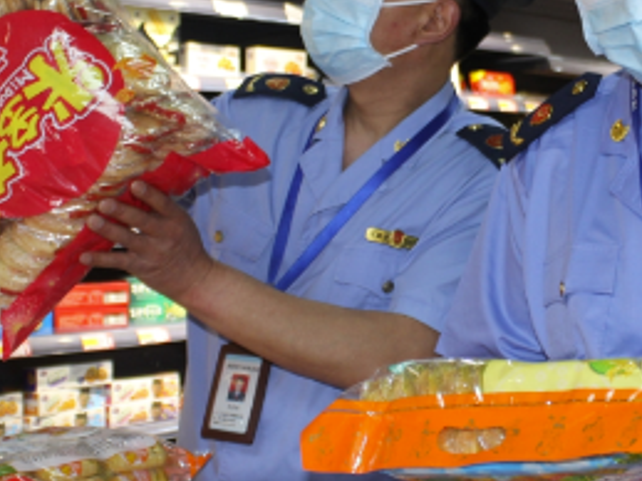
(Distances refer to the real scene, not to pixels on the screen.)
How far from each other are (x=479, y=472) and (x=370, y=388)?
0.39 feet

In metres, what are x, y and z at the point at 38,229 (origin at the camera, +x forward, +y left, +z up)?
(1.55, 0.34, 0.01)

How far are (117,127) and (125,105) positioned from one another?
39mm

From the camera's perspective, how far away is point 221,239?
2243 millimetres

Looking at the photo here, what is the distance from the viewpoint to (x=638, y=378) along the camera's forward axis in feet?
3.22

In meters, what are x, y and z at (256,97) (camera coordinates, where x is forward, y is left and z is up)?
(2.37, 0.12, 0.27)

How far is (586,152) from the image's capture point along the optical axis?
66.3 inches

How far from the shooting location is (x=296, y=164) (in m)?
2.21

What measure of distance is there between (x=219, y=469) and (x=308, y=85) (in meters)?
0.75

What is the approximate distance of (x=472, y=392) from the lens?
3.35 ft

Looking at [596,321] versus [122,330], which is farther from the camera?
[122,330]

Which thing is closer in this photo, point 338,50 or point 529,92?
point 338,50

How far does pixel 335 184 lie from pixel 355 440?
3.77ft

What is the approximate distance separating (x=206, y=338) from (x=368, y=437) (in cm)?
122

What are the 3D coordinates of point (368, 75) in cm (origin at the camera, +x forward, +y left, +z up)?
(214, -8, 28)

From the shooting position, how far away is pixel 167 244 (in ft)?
5.28

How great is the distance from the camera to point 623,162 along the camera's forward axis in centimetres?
163

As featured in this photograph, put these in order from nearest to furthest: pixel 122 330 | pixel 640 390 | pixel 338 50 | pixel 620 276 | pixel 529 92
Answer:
1. pixel 640 390
2. pixel 620 276
3. pixel 338 50
4. pixel 122 330
5. pixel 529 92

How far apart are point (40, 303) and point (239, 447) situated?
1.75ft

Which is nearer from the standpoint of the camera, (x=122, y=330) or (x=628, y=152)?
(x=628, y=152)

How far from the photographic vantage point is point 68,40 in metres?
1.51

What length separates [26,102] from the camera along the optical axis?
150 cm

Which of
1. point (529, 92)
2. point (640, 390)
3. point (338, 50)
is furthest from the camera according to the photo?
point (529, 92)
